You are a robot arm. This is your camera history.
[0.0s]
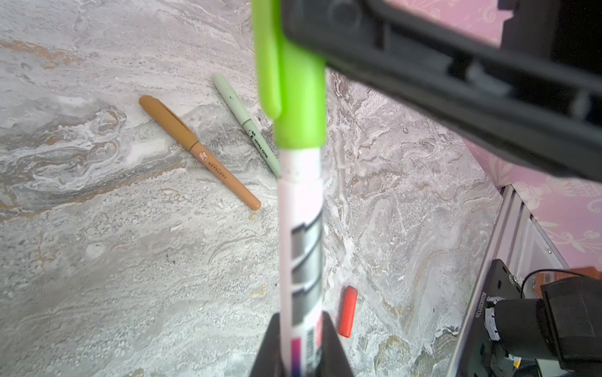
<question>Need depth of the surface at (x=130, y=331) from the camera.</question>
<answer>19.1 cm</answer>
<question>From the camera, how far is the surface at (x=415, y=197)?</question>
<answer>39.8 cm</answer>
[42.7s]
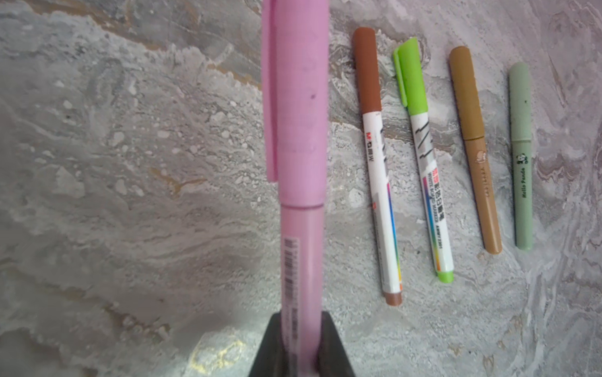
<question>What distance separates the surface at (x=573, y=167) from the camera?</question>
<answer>26.9 cm</answer>
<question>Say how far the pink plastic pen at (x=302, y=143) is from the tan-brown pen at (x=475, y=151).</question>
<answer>17.0 cm</answer>
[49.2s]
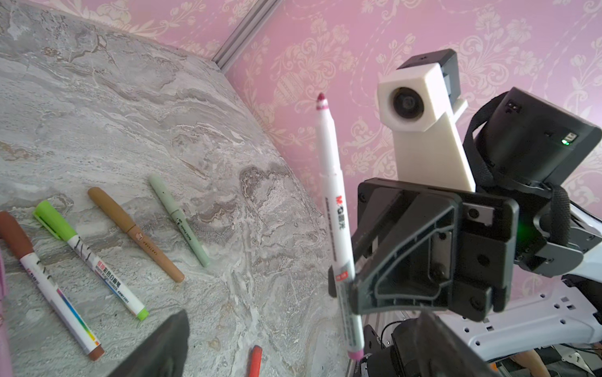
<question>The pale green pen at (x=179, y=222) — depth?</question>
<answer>36.2 cm</answer>
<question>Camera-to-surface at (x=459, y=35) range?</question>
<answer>60.1 cm</answer>
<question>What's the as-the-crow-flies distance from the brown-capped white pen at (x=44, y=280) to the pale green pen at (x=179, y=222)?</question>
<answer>14.5 cm</answer>
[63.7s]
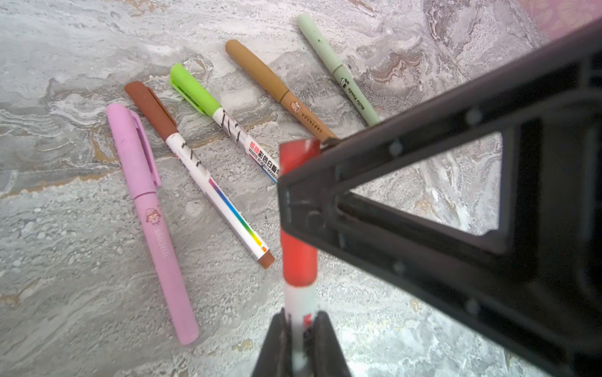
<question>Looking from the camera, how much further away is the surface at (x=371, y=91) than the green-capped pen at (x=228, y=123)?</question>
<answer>6.8 cm</answer>
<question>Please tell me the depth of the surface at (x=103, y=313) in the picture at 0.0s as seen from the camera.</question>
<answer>18.8 cm</answer>
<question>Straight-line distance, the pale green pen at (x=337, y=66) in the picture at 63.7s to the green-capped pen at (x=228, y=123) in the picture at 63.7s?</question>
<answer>11.2 cm</answer>
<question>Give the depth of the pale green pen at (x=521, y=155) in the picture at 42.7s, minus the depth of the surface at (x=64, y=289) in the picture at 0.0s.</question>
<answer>2.9 cm</answer>
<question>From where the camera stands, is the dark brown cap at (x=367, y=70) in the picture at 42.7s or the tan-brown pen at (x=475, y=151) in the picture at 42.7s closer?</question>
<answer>the dark brown cap</answer>
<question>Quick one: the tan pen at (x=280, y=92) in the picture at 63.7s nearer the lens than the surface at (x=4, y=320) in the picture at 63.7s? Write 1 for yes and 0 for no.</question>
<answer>0</answer>
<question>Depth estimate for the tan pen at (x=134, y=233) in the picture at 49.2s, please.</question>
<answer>30.8 cm</answer>
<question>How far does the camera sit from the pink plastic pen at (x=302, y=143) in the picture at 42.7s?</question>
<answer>6.4 cm</answer>
